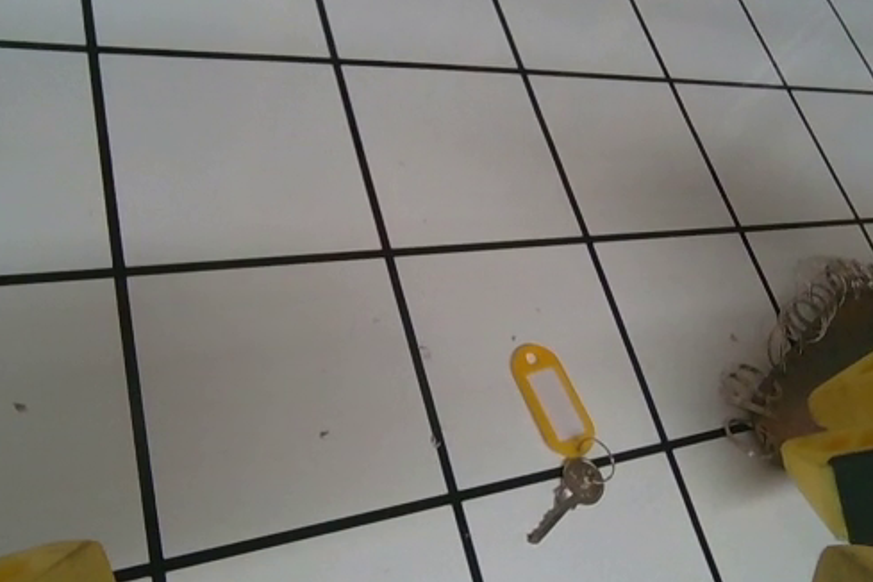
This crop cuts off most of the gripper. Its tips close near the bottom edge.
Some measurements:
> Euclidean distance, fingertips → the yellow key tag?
19.2 centimetres
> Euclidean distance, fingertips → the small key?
18.7 centimetres
